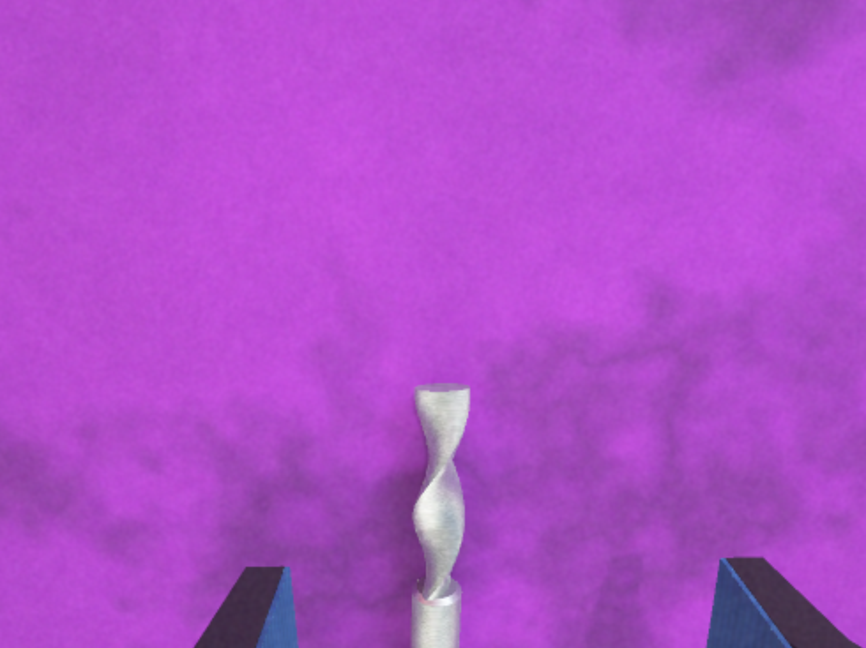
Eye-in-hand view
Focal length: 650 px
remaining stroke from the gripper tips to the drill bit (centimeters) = 3
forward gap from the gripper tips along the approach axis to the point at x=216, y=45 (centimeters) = 4
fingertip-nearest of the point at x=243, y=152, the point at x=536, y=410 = point at x=536, y=410
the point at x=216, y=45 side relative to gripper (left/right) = left
